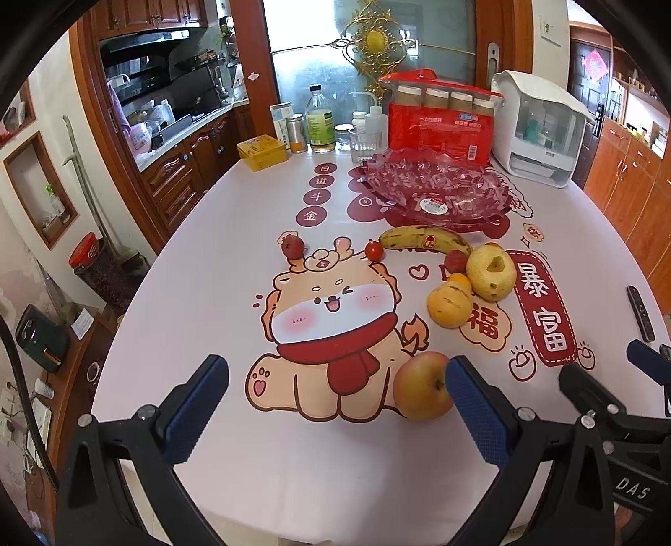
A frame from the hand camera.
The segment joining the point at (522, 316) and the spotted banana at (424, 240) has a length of 18.2cm.
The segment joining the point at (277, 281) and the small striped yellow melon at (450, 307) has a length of 23.2cm.
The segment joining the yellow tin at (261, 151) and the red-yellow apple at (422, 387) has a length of 64.8cm.
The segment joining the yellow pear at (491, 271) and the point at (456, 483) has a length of 24.7cm.
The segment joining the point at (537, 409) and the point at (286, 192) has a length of 57.9cm.
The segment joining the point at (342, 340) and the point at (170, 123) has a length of 175.6cm.
